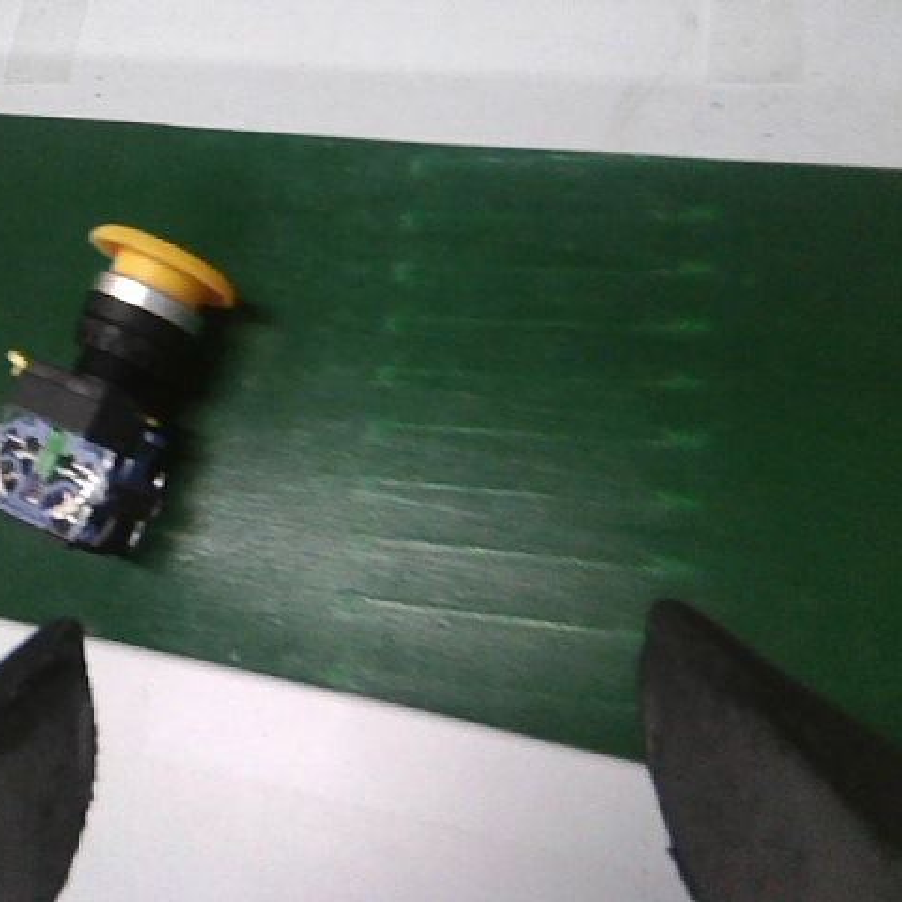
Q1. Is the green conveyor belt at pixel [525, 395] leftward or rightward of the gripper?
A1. right

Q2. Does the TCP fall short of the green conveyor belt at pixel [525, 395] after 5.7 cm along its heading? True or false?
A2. True

